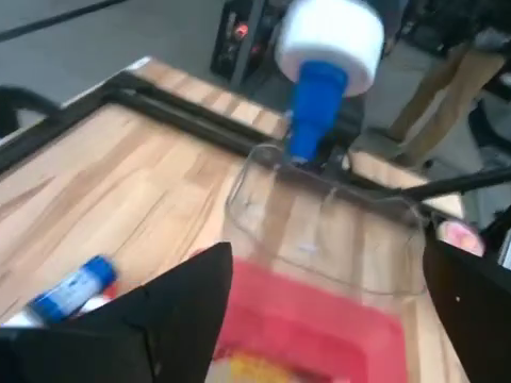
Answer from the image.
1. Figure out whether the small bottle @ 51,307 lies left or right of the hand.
left
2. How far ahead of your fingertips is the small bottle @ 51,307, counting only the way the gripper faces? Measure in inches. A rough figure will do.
6
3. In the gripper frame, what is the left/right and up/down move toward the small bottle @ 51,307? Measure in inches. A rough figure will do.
9 to the left / 6 down
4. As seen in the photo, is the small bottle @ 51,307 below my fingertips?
yes
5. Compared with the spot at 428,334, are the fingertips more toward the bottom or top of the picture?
top
